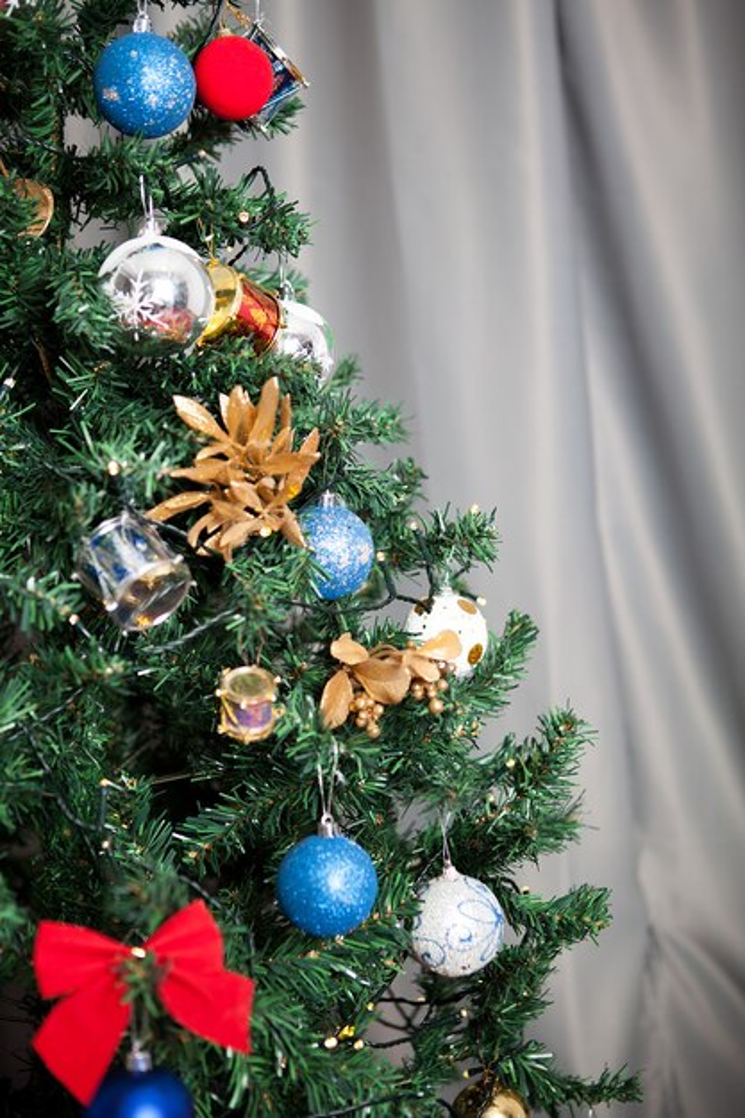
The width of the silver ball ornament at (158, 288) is 6.8 centimeters.
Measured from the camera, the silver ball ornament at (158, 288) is 91.6 centimeters away.
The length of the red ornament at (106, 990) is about 11.2 centimeters.
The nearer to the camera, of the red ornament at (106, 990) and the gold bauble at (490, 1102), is the red ornament.
